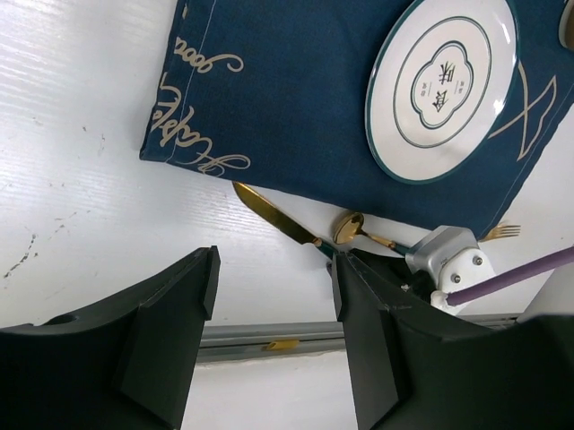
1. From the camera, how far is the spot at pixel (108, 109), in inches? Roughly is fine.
9in.
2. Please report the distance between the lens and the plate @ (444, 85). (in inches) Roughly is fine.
13in.
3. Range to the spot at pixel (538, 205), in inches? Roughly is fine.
21in.
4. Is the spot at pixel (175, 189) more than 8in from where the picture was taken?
Yes.
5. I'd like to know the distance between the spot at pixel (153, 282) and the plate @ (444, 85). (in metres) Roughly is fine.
0.33m.
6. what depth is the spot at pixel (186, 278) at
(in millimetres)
115mm.
